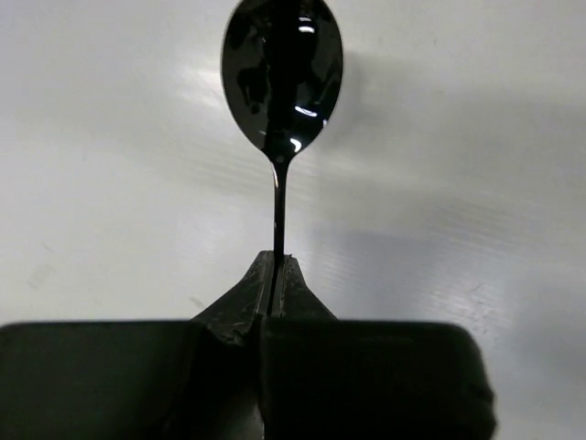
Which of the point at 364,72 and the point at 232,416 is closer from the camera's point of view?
the point at 232,416

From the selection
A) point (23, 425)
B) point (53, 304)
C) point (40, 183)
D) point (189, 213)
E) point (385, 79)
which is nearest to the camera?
point (23, 425)

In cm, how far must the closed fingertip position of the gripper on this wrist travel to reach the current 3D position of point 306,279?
6.8

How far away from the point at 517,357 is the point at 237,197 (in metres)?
0.181

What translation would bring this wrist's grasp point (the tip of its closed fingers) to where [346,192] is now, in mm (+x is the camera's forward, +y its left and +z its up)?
(47, -35, 33)

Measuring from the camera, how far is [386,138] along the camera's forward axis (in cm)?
18.5

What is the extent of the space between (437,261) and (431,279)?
0.034 feet

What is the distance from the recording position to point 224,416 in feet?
0.185

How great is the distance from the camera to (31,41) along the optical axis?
216 millimetres

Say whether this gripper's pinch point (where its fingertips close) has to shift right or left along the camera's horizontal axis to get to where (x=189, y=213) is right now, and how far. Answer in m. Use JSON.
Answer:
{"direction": "left", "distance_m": 0.057}

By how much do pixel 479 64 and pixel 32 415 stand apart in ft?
0.646

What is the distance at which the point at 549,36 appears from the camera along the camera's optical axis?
15.8cm

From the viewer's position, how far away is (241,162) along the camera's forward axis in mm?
205

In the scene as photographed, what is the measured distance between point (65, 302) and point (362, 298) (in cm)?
21.6

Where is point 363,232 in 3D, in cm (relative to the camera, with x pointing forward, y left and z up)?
(20.0, -3.9, -0.5)

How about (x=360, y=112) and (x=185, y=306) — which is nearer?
(x=360, y=112)

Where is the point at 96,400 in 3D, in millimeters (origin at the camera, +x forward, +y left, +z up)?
(30, 16, -15)

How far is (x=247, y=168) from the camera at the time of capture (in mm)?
205

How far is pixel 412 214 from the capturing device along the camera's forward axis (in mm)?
191

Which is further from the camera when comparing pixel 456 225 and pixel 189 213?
pixel 189 213

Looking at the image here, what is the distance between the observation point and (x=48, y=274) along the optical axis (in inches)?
10.25

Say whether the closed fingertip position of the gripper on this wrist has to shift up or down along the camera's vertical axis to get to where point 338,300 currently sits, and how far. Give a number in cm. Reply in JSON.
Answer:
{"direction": "down", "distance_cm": 2.9}

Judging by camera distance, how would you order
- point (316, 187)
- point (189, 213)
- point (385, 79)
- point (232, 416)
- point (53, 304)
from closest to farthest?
point (232, 416) → point (385, 79) → point (316, 187) → point (189, 213) → point (53, 304)

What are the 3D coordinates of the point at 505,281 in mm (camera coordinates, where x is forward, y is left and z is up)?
(189, -113, -31)

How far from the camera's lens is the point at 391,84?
0.178m

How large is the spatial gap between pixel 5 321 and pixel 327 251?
10.52 inches

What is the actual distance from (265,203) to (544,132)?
14.4 cm
